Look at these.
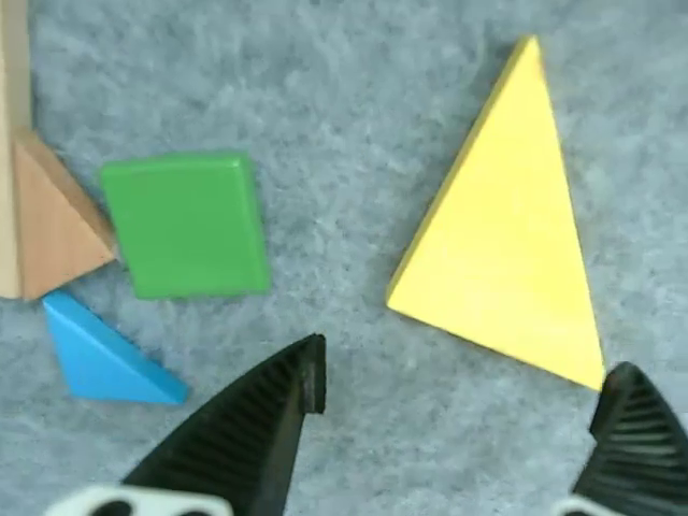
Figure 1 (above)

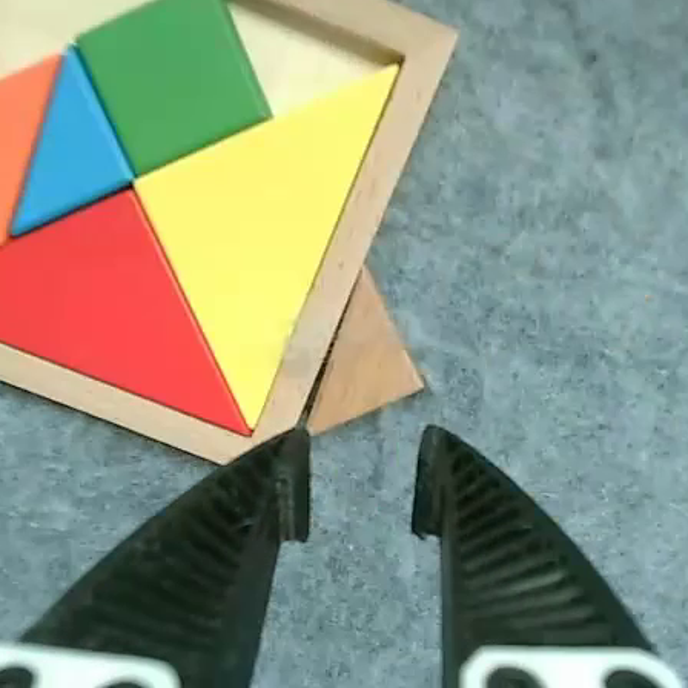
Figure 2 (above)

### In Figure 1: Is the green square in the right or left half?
left

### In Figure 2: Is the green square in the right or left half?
left

